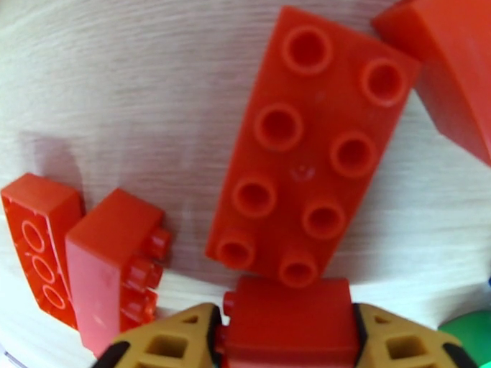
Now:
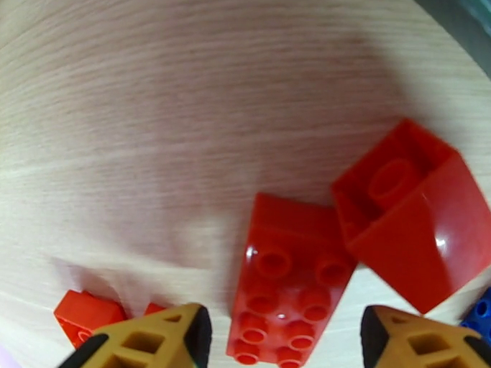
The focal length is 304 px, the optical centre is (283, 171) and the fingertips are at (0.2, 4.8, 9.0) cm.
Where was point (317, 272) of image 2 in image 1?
[364, 74]
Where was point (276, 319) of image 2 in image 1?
[292, 172]
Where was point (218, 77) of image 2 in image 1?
out of view
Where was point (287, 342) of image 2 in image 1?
[302, 218]
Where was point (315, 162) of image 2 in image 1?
out of view
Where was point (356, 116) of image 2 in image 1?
out of view
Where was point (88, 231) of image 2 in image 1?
[68, 81]
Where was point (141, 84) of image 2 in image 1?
out of view
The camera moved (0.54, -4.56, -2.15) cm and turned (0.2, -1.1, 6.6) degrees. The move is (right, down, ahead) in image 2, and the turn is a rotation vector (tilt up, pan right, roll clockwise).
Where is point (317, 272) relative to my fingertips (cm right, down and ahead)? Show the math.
Match in image 1: (364, 74)
Lens distortion: small
Without the rotation = (364, 74) rotated by (-0.2, 1.1, -6.6) degrees = (358, 66)
Shift in y = 66 − 272 = -206 px
Pixels from centre = 66 − 171 = -105 px
Depth = (focal length × move down − pixels from centre × move ahead) ÷ shift = (304 × (-4.56) − (-105) × (-2.15)) ÷ (-206) = (-1386.24 − 225.75) ÷ (-206) = -1611.99 ÷ (-206) = 7.8 cm
Right of the camera = (x − centre x) × depth ÷ focal length = (317 − 283) × 7.8 ÷ 304 = 0.9 cm
Down from the camera = (y − centre y) × depth ÷ focal length = (272 − 171) × 7.8 ÷ 304 = 2.6 cm
From the fingertips = (right, down, depth) − fingertips = (0.9, 2.6, 7.8) − (0.2, 4.8, 9.0) = (0.7, -2.2, -1.2) cm
If I closed now, would that point be between the fingertips? no
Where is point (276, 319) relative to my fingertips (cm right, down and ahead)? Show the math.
Match in image 1: (292, 172)
Lens distortion: too large to triangulate
Depth ≈ 8.6 cm
Right of the camera ≈ -0.2 cm
Down from the camera ≈ 4.6 cm
From the fingertips = (right, down, depth) − fingertips = (-0.2, 4.6, 8.6) − (0.2, 4.8, 9.0) = (-0.4, -0.2, -0.4) cm
If I closed now, would that point be between the fingertips? yes
